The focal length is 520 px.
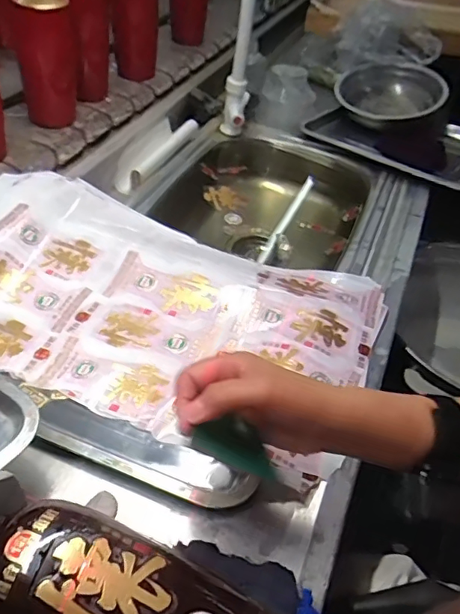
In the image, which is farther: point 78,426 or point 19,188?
point 19,188

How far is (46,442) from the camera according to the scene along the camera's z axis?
457 mm

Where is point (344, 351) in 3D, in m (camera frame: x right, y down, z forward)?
(0.126, 0.050, 0.570)

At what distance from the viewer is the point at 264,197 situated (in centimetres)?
95.5

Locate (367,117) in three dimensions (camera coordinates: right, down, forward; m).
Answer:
(0.264, -0.360, 1.031)

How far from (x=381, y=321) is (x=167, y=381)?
0.871 ft

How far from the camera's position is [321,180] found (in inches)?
39.03

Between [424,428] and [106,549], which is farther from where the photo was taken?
[424,428]

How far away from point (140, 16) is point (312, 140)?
1.280 ft

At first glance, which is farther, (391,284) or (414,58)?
(414,58)

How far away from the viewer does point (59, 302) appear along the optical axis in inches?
24.07

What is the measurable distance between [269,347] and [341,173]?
0.513 meters

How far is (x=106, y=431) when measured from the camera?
48.5 centimetres

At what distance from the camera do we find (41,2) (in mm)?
771

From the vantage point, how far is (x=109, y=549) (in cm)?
27.3

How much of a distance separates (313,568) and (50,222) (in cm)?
52.4

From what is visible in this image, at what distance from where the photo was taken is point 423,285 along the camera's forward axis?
0.899m

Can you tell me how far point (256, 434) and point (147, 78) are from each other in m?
0.906

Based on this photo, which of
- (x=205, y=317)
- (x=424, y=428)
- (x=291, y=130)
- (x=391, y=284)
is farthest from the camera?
(x=291, y=130)

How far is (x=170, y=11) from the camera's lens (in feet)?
4.000

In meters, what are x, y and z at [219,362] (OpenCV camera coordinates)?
(-0.008, 0.041, 0.381)

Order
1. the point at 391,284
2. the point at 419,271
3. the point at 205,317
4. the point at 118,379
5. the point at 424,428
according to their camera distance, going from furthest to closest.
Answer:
the point at 419,271 → the point at 391,284 → the point at 205,317 → the point at 118,379 → the point at 424,428

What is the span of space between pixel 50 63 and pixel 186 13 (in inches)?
19.32
